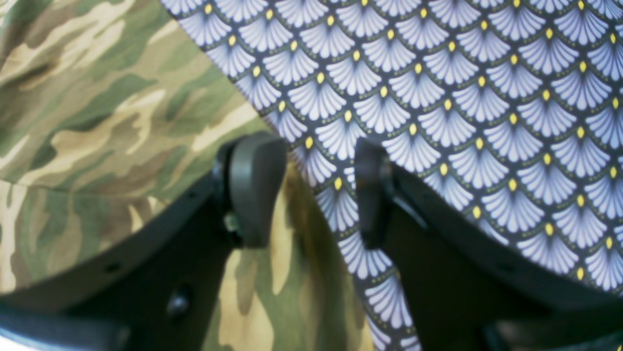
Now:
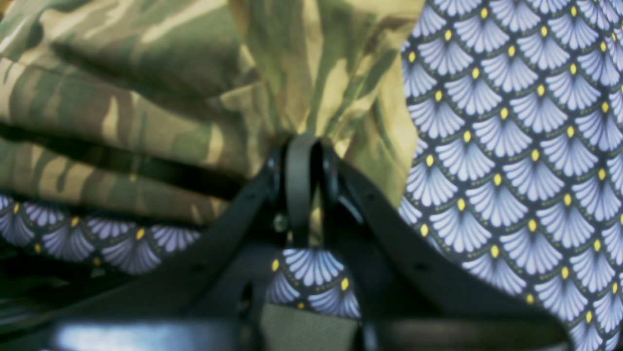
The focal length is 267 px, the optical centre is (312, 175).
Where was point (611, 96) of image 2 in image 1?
out of view
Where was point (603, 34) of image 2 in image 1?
out of view
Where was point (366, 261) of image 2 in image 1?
on the gripper
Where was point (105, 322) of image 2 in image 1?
on the gripper
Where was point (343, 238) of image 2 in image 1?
on the gripper
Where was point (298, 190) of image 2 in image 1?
moved
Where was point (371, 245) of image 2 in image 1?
on the gripper
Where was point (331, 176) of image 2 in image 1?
on the gripper
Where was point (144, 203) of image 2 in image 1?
out of view
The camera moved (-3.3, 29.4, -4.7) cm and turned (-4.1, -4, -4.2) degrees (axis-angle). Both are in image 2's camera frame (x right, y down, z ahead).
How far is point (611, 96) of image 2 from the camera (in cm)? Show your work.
In image 1: out of view, so can't triangulate
Estimated depth ≈ 15.5 cm
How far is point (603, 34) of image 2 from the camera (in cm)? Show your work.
In image 1: out of view, so can't triangulate
Estimated depth ≈ 16.0 cm
